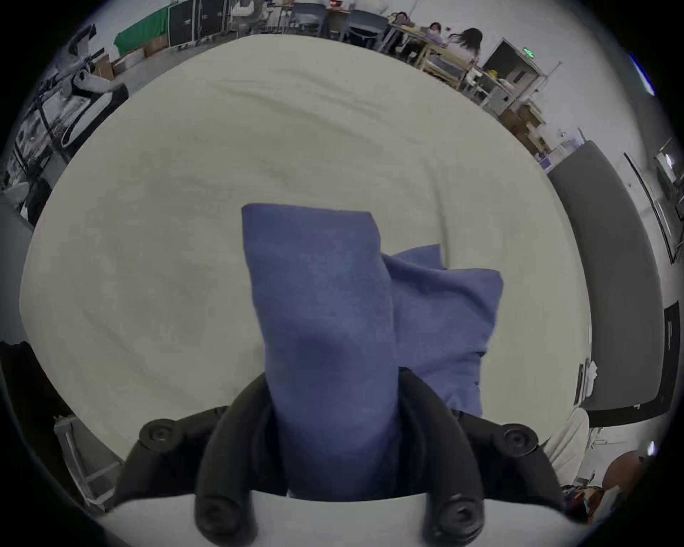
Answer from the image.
Depth estimate for point 222,193, please. 184mm
Find which of point 424,188 and point 175,199 lies farther from the camera. point 424,188
What margin of depth does point 313,141 have over point 223,175? 47mm
For this image, is point 456,194 less than 630mm away from the camera? yes
Estimate how far from the lens point 234,137 is. 210mm
Give me the direct distance from point 424,188 to point 313,141. 170mm
